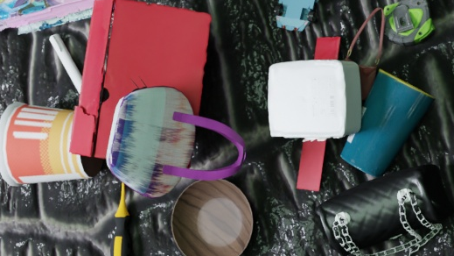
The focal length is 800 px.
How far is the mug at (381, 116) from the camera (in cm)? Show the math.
Edge pixels: (408, 83), (362, 172)
Physical span ≈ 12.6 cm
Span in the image = sqrt((408 - 362)^2 + (172 - 83)^2) = 100 px
Depth = focal length * physical span / span in the image = 800 * 12.6 / 100 = 100.8 cm
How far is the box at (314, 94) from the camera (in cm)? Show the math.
Edge pixels: (267, 99), (361, 99)
Physical span ≈ 11.9 cm
Span in the image = 361 - 267 = 94 px
Depth = focal length * physical span / span in the image = 800 * 11.9 / 94 = 101.3 cm
